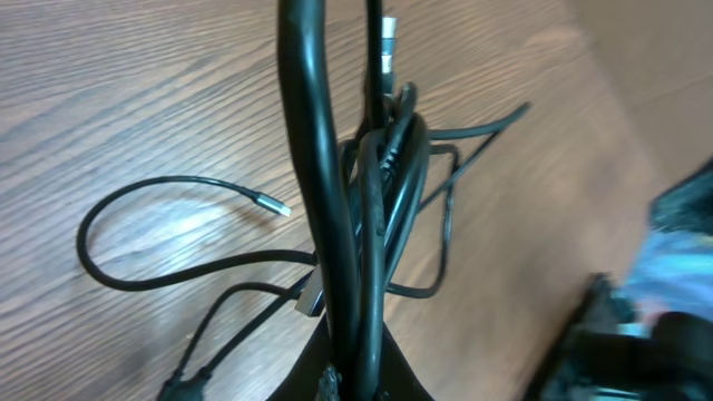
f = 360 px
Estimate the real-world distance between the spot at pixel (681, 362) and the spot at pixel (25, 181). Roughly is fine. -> 56 centimeters
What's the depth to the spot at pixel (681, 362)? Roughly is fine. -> 34 centimeters
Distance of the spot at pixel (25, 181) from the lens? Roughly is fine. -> 25 centimeters
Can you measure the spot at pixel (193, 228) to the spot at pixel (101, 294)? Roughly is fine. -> 8 centimeters
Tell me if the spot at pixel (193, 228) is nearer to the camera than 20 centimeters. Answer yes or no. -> No
